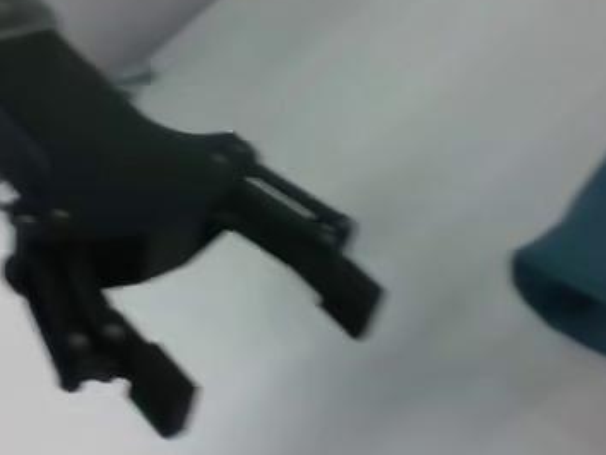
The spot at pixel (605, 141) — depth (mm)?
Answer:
425 mm
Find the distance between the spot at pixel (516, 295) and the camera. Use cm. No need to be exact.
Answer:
39 cm
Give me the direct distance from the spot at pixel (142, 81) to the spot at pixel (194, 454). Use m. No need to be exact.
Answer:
0.38 m
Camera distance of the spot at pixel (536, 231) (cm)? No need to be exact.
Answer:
41 cm
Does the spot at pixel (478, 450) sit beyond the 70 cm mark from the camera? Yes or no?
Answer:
No
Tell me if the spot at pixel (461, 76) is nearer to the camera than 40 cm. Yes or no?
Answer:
No
